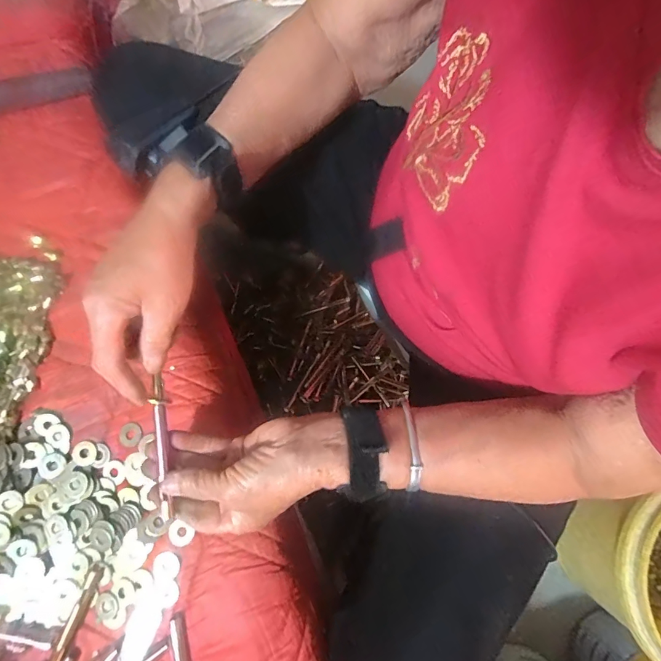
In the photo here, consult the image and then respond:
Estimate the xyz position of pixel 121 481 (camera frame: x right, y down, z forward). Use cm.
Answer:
(-19.1, 13.8, 38.0)

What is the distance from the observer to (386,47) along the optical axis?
0.314 metres

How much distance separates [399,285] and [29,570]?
41.2 cm

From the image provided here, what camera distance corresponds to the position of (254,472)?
29.4 centimetres

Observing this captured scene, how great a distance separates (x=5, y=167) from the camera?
0.437 metres

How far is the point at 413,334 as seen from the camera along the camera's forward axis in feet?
1.282

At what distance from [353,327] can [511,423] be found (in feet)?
1.366

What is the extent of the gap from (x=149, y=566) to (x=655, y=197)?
438mm

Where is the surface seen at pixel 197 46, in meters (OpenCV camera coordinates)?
(-0.308, -0.656, 0.962)

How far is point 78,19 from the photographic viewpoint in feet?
1.545

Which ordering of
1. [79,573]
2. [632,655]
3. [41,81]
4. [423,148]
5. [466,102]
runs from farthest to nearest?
[632,655] → [41,81] → [79,573] → [423,148] → [466,102]

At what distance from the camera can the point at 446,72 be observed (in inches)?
10.26

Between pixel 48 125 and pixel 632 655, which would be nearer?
pixel 48 125

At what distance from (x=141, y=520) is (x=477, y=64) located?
0.430m

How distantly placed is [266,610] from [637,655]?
659 mm

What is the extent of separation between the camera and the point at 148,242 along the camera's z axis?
0.275 meters

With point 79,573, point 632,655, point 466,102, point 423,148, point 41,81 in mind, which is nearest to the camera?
point 466,102

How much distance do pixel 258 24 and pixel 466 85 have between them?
95.9 cm

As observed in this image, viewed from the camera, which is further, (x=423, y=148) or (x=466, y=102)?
(x=423, y=148)

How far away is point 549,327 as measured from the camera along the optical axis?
0.244 m

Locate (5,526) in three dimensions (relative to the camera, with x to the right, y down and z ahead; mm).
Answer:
(-283, 170, 362)

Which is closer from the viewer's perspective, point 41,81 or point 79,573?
point 79,573

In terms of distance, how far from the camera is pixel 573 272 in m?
0.216
